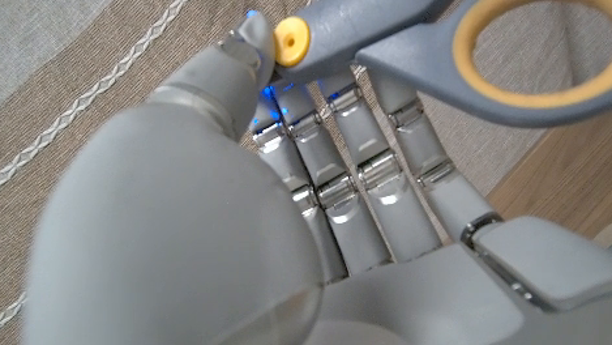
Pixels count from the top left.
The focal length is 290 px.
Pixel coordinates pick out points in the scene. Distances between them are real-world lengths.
How distant is pixel (242, 46) from pixel (594, 231)?
0.403 meters
How distant is pixel (76, 75) from pixel (68, 56)?
0.020 meters
How distant is pixel (522, 184) from pixel (15, 72)?
0.688 meters
How far does the camera sit from pixel (242, 46)?
0.103 meters
What's nearer the camera in this picture, pixel (68, 56) or pixel (474, 99)?
pixel (474, 99)
distance from camera to pixel (522, 184)?
0.424 meters
Compare the depth of pixel (76, 75) and pixel (594, 231). Which is farther?
pixel (76, 75)
Depth to pixel (15, 72), please.
0.381 meters
